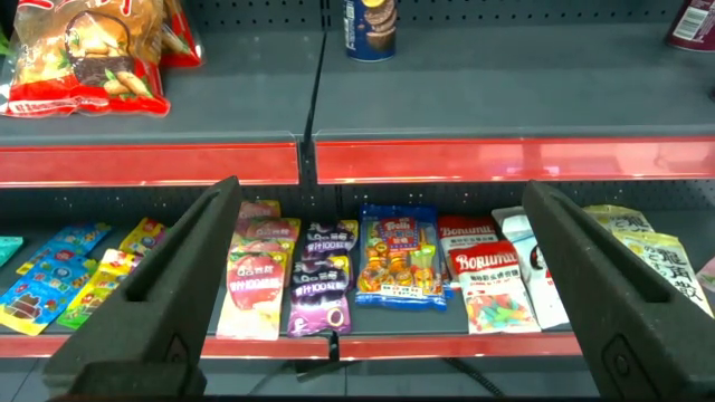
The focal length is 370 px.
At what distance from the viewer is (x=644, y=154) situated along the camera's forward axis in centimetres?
33.9

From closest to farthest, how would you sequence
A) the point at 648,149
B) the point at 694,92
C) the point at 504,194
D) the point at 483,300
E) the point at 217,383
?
the point at 648,149
the point at 694,92
the point at 483,300
the point at 504,194
the point at 217,383

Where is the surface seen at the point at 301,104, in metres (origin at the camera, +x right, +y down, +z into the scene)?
(-0.060, -0.111, 0.388)

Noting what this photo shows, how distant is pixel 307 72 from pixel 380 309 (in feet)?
1.36

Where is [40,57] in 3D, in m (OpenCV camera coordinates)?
(-0.329, -0.158, 0.377)

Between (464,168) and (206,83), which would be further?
(206,83)

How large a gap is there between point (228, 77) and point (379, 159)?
0.778 ft

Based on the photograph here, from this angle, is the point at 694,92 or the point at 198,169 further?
the point at 694,92

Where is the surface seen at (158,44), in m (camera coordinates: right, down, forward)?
(-0.233, -0.193, 0.424)

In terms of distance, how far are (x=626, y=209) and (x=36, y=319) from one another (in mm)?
1189

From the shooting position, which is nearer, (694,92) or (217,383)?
(694,92)

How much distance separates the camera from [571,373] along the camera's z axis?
38.49 inches

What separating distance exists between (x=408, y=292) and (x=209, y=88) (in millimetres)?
447

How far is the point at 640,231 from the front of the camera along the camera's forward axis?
75.3 centimetres

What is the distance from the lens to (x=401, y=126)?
347 mm

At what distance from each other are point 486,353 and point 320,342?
0.29m

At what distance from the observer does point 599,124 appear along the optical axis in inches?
13.53

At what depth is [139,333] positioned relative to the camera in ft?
0.24

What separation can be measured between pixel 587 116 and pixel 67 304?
87.0 centimetres

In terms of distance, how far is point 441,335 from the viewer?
62.5 centimetres

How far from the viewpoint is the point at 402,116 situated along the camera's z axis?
363 mm

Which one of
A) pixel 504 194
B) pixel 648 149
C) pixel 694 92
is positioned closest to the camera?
pixel 648 149

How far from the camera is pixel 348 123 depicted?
1.167 ft
